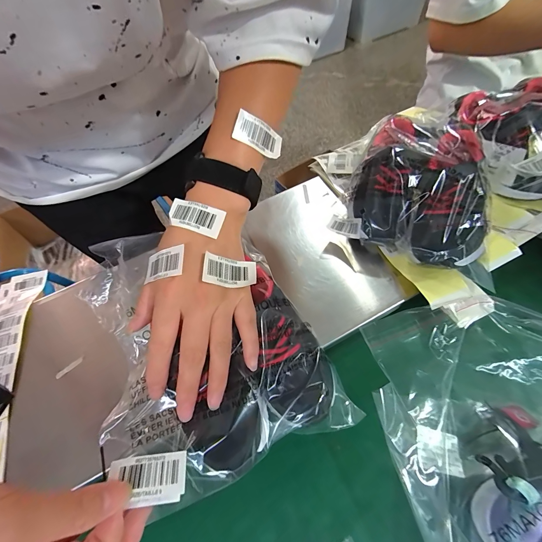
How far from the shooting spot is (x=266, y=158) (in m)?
0.263

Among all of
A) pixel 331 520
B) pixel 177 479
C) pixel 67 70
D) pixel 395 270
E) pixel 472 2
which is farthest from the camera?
pixel 472 2

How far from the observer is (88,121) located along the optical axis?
0.318 meters

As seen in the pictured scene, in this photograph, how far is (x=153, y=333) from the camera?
0.217 meters

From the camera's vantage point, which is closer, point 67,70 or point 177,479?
point 177,479

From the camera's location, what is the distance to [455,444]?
267mm

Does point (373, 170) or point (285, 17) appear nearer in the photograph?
point (285, 17)

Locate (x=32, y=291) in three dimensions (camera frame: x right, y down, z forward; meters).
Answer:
(-0.343, 0.029, 0.403)

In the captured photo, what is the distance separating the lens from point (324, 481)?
0.262m

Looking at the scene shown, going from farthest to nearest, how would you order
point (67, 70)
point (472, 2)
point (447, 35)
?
point (447, 35)
point (472, 2)
point (67, 70)

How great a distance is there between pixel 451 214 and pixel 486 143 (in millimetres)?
143

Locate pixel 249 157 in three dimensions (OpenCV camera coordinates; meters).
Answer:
(-0.020, -0.105, 0.259)

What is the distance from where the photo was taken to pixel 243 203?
25.3 cm

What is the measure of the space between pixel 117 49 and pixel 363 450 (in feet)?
1.359

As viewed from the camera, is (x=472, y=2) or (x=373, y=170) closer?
(x=373, y=170)

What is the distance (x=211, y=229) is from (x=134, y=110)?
216 millimetres

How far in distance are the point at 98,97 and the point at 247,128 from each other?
187mm

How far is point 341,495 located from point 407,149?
0.371m

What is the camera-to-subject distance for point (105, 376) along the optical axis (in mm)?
545

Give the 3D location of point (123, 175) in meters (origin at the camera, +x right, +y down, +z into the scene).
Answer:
(-0.211, -0.136, 0.401)

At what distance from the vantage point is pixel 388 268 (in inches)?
14.09

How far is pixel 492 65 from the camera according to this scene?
51.0cm

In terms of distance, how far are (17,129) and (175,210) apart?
0.223m
